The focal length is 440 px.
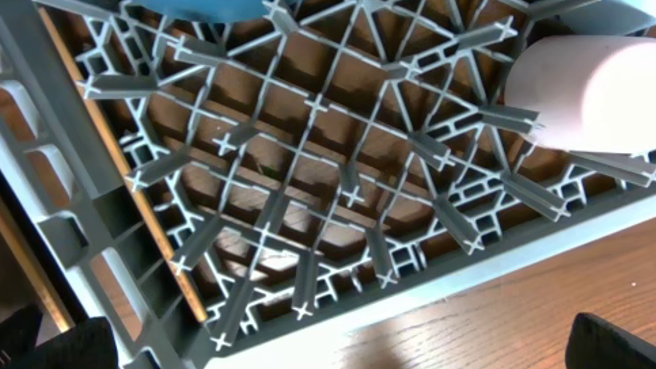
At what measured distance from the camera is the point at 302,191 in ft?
1.099

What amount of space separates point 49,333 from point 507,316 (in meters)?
0.375

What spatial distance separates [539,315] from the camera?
360mm

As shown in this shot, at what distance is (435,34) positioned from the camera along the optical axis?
0.301 m

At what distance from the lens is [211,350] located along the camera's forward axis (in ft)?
1.103

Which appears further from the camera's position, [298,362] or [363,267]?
[298,362]

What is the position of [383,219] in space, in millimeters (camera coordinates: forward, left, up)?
(330, -42, -26)

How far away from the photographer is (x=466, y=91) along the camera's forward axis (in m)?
0.309

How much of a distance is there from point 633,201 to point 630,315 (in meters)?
0.117

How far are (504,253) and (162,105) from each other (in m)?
0.270

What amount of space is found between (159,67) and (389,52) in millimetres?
158

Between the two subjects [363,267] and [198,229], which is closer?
[198,229]

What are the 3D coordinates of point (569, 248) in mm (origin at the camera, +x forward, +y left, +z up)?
(348, -196, -52)

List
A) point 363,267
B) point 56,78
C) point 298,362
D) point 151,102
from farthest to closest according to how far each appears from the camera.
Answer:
point 298,362 > point 363,267 > point 151,102 > point 56,78

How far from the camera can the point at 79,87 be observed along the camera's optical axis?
301 mm

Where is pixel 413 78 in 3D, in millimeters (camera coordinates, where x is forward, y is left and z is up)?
(305, -60, 74)

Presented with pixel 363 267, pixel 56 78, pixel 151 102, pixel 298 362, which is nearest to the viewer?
pixel 56 78

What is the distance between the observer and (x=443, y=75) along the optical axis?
12.06 inches

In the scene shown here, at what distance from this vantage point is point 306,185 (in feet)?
1.095

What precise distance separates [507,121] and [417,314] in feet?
0.588

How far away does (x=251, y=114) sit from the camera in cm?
31.3

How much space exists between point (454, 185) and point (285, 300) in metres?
0.160
